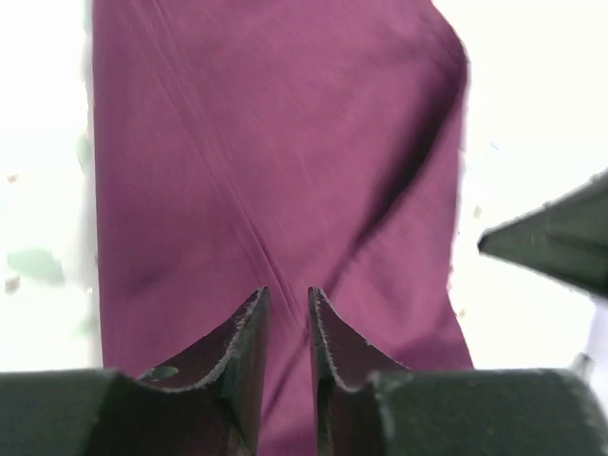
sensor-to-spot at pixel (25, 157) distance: 5.2 inches.
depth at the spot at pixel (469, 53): 10.4 inches.
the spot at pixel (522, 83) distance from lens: 12.4 inches.
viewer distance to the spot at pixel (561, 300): 20.1 inches.
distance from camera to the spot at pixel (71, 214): 5.7 inches.
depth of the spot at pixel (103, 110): 5.6 inches.
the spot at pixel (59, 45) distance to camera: 5.1 inches.
